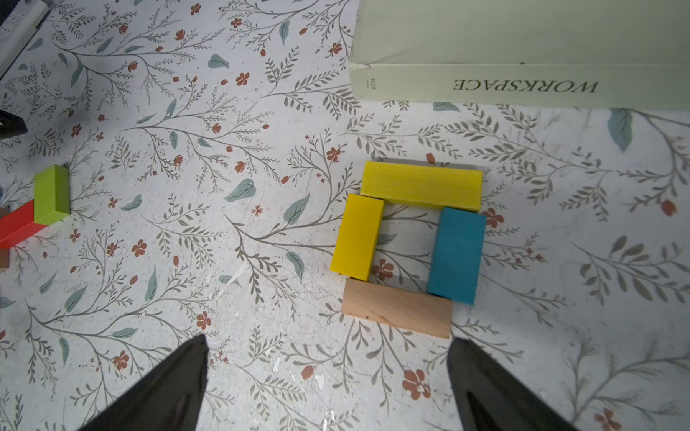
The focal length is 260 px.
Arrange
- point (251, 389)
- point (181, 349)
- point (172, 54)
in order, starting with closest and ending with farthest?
point (181, 349) < point (251, 389) < point (172, 54)

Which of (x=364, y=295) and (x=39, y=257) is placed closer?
(x=364, y=295)

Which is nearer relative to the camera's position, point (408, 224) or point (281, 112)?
point (408, 224)

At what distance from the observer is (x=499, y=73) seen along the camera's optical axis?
0.641 feet

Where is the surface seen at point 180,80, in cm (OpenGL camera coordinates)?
(-20.0, 15.2, -29.6)

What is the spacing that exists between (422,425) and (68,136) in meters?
0.484

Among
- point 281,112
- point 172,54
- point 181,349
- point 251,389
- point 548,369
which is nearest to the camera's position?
point 181,349

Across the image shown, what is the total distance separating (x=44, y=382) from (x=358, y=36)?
0.420 meters

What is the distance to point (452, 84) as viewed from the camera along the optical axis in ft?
0.694

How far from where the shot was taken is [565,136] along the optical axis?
0.686ft

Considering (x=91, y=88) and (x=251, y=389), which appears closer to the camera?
(x=251, y=389)

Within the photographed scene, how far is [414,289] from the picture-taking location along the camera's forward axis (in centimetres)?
20.3

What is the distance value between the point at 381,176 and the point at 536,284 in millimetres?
131

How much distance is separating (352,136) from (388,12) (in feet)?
0.325

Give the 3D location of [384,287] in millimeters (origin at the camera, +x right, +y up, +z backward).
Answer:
(28, -49, -193)

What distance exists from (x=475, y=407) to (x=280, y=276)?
0.166 metres

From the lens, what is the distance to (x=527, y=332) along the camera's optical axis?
185 mm

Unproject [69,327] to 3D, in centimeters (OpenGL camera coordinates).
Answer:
(-27.7, -10.5, -24.6)

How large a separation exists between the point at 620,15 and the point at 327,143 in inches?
8.72

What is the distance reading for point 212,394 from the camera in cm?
20.9

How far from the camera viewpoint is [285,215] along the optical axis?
0.234 metres

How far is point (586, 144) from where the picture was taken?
0.205m

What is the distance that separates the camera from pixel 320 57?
268 mm
